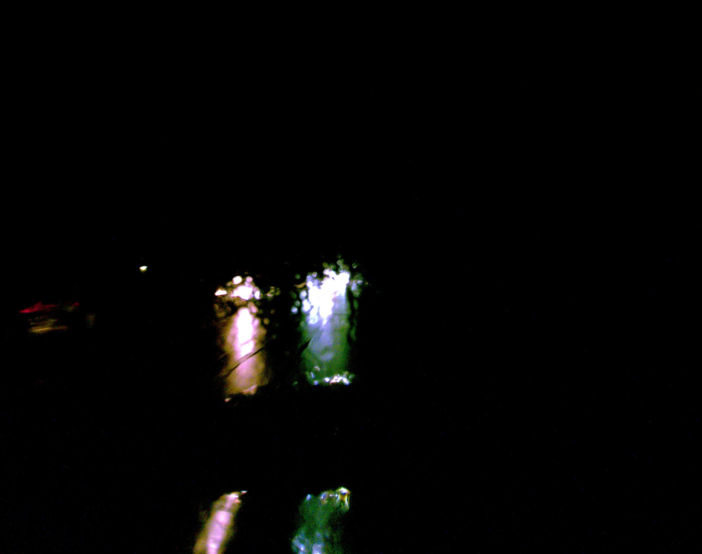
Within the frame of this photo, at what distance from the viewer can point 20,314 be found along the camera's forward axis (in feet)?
17.6

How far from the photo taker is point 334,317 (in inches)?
408

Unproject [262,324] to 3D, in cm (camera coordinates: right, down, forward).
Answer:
(-320, 166, 901)

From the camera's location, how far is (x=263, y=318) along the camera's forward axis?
1022 centimetres

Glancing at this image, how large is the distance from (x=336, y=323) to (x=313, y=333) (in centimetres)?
168

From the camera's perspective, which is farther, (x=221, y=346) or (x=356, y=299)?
(x=356, y=299)

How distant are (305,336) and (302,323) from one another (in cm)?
207

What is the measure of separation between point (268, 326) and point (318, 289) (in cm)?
2005

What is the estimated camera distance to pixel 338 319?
9.99 metres

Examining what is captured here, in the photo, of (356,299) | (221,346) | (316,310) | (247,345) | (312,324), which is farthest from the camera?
(356,299)

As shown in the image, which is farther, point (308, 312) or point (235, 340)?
point (308, 312)

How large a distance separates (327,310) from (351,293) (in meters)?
15.3

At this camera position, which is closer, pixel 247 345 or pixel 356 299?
pixel 247 345

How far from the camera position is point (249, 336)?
23.4ft

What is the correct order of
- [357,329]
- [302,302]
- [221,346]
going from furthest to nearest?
[302,302]
[357,329]
[221,346]

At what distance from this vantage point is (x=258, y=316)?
10.7 m

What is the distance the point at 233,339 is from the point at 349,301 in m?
11.4

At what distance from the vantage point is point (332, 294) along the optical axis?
82.7ft

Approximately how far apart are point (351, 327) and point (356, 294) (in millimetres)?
17900

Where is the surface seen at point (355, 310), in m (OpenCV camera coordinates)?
(-0.02, 1.66, 12.36)

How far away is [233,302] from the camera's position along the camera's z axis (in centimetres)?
1520

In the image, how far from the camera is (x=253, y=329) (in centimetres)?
811

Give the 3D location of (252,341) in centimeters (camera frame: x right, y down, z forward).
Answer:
(-257, 163, 654)
